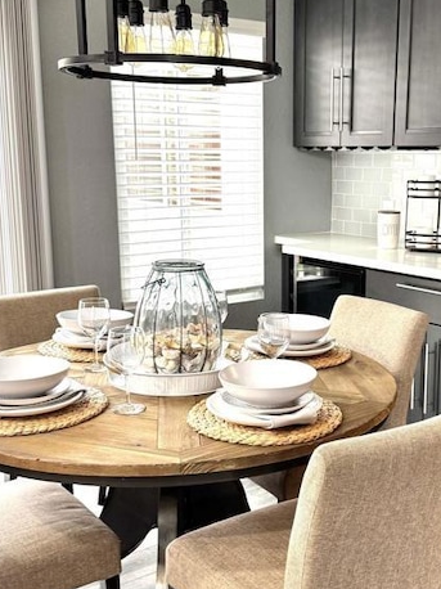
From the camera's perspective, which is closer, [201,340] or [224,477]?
[224,477]

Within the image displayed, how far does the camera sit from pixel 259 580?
1.65m

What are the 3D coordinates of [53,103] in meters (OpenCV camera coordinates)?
(-0.77, -0.89, 3.68)

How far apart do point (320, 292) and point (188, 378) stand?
6.99ft

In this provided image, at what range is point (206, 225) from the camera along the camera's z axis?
424 cm

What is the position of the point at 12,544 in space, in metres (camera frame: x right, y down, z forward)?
(-0.49, 0.59, 1.85)

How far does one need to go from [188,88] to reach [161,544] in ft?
9.06

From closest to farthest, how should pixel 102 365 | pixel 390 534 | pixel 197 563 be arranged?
pixel 390 534 → pixel 197 563 → pixel 102 365

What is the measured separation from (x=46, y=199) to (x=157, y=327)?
1.80 m

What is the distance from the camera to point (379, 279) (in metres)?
3.64

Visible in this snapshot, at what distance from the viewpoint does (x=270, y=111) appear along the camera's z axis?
14.4 feet

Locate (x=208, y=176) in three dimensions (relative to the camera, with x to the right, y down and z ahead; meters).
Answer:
(-0.06, -0.64, 4.20)

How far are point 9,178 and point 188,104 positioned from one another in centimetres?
104

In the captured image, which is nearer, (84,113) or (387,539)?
(387,539)

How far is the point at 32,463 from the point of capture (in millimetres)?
1621

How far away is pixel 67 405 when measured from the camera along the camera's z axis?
6.28 ft

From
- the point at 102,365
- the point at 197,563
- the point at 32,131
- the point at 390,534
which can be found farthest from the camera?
the point at 32,131

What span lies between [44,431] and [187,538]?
0.42m

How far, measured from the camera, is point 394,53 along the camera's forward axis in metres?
3.78

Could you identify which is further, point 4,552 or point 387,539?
point 4,552

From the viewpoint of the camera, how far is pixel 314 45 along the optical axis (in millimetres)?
4260

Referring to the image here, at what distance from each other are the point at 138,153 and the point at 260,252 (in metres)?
0.96

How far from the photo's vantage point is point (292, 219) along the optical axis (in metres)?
4.57
